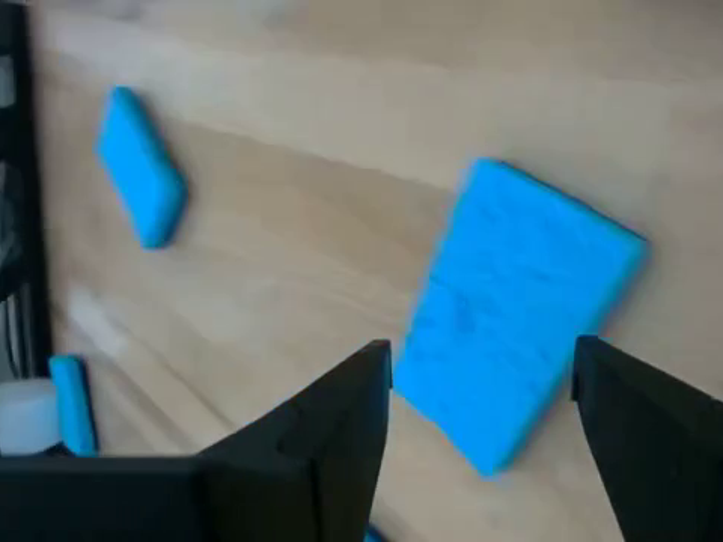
Operator: Am I, at my fingertips, closer than 3 centimeters to the blue sponge @ <538, 262>? Reply YES or NO.
Robot: NO.
